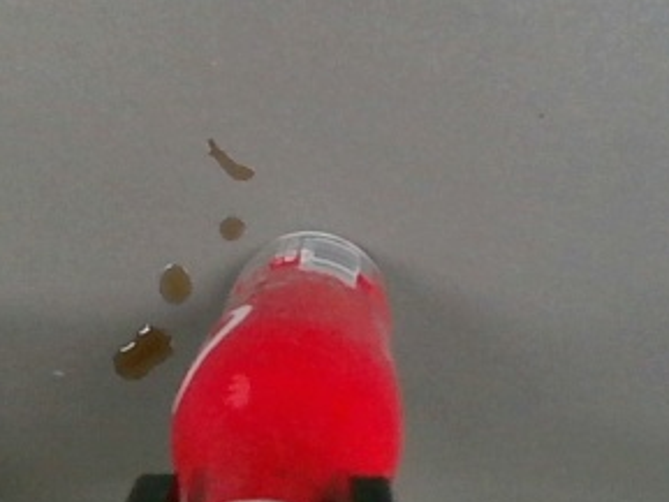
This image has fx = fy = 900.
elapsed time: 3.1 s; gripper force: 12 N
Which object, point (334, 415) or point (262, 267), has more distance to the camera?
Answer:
point (262, 267)
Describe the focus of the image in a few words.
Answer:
Soft and slightly blurry
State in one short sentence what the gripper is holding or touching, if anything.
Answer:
The gripper appears to be holding a red bottle.
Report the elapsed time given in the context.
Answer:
3.1 s
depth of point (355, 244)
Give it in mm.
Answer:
303 millimetres
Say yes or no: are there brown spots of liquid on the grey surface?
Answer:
Yes, there are.
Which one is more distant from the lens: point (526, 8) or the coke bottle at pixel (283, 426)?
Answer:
point (526, 8)
